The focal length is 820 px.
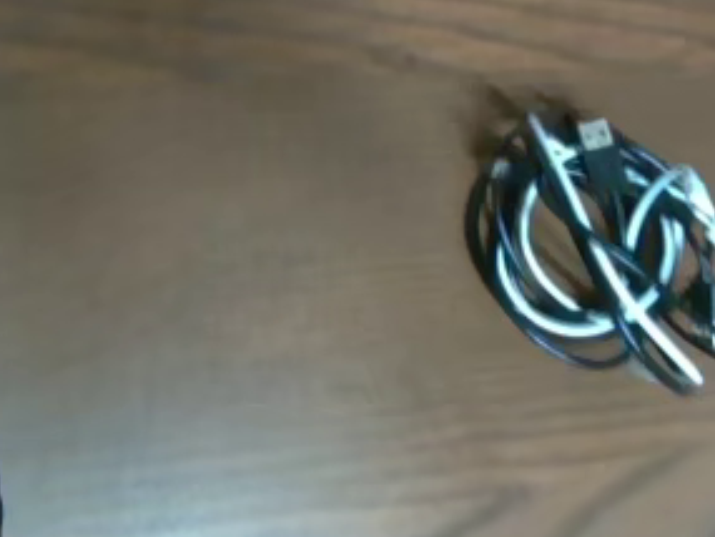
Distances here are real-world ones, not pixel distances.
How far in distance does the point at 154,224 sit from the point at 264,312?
0.176 ft

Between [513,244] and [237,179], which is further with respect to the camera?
[513,244]

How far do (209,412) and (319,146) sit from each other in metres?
0.113

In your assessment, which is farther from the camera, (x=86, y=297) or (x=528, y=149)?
(x=528, y=149)

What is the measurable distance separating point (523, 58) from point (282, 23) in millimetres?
112

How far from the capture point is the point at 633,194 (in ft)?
1.145

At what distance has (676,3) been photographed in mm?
394

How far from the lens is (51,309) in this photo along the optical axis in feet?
0.967

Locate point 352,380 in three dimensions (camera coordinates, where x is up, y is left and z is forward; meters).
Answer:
(-0.044, 0.002, 0.327)

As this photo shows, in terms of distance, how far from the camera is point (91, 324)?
0.979 ft

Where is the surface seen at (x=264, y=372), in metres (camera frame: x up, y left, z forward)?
(-0.039, 0.036, 0.316)

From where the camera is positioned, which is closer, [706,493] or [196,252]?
[196,252]

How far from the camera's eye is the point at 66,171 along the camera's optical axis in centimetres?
30.0

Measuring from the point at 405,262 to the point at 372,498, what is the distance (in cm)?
9.4

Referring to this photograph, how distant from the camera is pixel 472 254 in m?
0.347

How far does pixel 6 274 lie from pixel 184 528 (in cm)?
11.1

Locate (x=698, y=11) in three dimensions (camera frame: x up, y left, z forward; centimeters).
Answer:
(13.0, -17.2, 39.9)

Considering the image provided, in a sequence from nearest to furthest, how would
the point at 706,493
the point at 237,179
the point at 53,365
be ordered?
the point at 53,365 < the point at 237,179 < the point at 706,493

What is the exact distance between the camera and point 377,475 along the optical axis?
0.327 m

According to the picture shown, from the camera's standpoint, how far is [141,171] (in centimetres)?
30.8

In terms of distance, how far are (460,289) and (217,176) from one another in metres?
0.111

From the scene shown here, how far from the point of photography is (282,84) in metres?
0.328

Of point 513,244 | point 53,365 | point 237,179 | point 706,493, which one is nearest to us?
point 53,365
